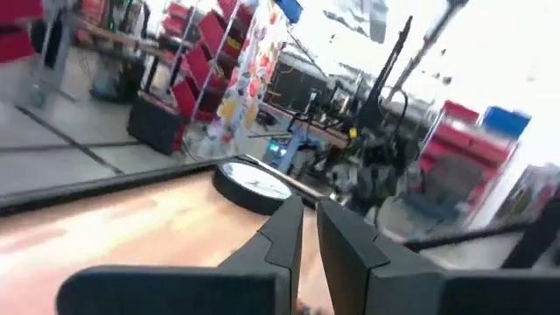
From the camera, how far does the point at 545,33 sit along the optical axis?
3.47 m

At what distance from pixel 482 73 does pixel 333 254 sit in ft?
15.59

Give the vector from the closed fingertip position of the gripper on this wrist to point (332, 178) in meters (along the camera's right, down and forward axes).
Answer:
(0.106, 0.024, 0.534)

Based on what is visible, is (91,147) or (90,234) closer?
(90,234)

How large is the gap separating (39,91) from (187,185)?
3.01 metres

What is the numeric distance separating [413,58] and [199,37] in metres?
2.86

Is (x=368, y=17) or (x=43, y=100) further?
(x=368, y=17)

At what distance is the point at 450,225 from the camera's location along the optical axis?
9.895ft

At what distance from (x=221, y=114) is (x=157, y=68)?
156.3 centimetres

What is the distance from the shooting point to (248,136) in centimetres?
348.1

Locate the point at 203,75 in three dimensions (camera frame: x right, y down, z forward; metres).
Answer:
(-0.782, -0.842, 2.823)

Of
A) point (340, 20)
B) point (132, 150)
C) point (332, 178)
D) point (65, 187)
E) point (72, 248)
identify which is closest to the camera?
point (72, 248)

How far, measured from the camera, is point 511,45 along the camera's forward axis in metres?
3.62

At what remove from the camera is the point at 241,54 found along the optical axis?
281.2cm

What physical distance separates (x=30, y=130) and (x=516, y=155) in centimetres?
531.5

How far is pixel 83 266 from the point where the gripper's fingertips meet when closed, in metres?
0.30

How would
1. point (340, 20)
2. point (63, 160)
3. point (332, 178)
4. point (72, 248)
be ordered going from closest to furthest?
point (72, 248), point (332, 178), point (63, 160), point (340, 20)

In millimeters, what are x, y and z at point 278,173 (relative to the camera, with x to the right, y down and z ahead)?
(-10, 43, 906)

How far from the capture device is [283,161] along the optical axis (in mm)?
2519

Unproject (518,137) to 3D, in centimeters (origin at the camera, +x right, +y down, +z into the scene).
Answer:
(310.7, -29.3, 367.9)

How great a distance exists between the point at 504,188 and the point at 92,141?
16.026ft

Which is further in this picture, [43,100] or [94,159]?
[43,100]

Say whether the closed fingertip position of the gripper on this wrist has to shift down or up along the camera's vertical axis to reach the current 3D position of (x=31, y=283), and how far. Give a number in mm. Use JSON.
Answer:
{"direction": "down", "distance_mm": 93}

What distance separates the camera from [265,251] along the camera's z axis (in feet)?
0.21

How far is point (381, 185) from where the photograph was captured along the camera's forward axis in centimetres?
55.8

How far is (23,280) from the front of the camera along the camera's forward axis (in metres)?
0.26

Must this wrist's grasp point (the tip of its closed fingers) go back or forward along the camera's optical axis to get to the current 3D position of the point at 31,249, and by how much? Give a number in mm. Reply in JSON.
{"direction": "forward", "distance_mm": 177}
